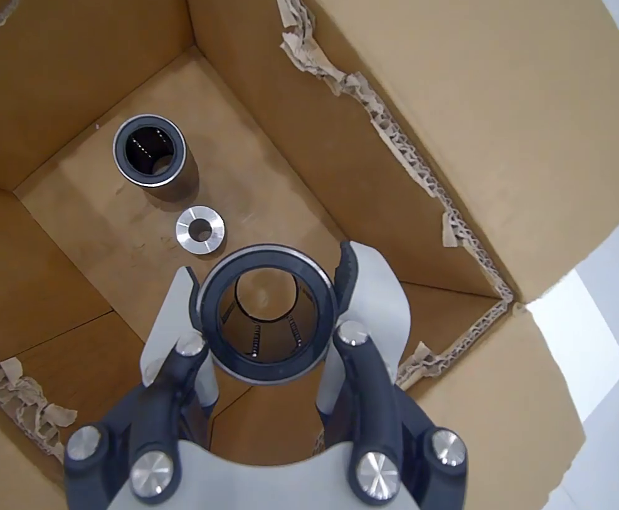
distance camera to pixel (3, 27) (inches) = 5.3
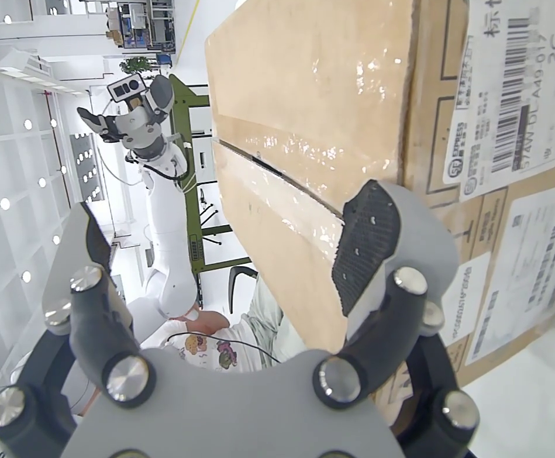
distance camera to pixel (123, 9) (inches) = 166.6
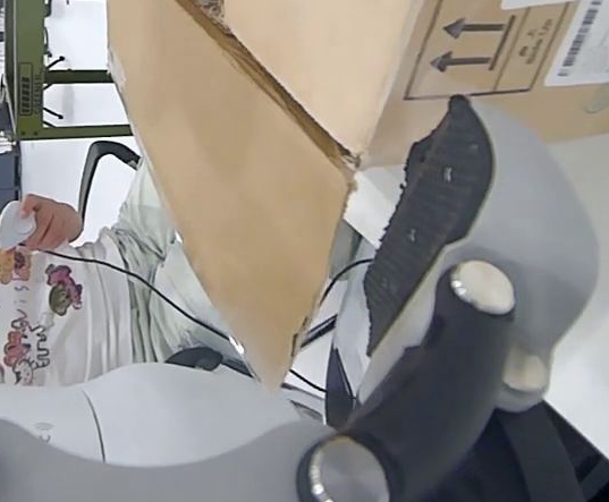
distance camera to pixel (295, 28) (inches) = 6.7
